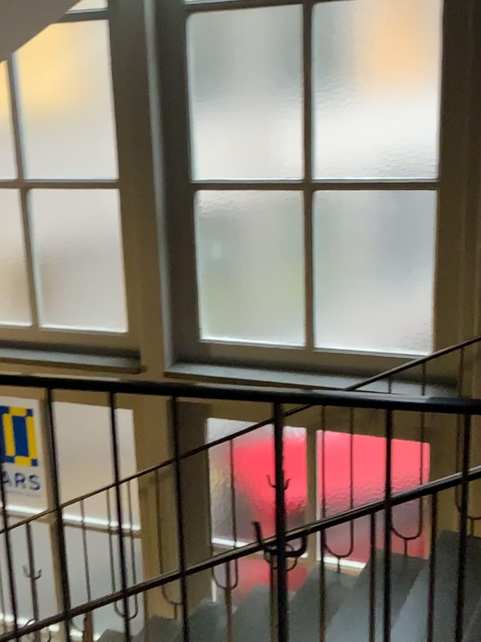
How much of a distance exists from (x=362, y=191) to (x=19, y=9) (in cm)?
183

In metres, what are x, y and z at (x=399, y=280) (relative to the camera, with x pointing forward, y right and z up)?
(4.28, 0.78, 0.20)

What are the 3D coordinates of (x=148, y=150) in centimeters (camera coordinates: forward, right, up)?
(432, -47, 87)

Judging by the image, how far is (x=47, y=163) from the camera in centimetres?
469

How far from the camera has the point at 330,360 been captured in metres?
4.51

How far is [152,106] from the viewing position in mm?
4252

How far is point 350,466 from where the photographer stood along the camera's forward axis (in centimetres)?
440

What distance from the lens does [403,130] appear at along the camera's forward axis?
406cm

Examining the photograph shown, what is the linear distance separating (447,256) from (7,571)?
2.67 metres

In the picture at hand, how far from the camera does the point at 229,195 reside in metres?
4.39

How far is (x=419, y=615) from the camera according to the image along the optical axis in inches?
126

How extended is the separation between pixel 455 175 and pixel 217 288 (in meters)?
1.35

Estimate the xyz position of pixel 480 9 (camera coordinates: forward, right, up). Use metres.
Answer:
(3.64, 1.01, 1.31)

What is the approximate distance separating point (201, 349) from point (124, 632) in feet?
8.37

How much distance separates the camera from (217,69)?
4.24m

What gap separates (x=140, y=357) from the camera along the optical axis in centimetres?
465
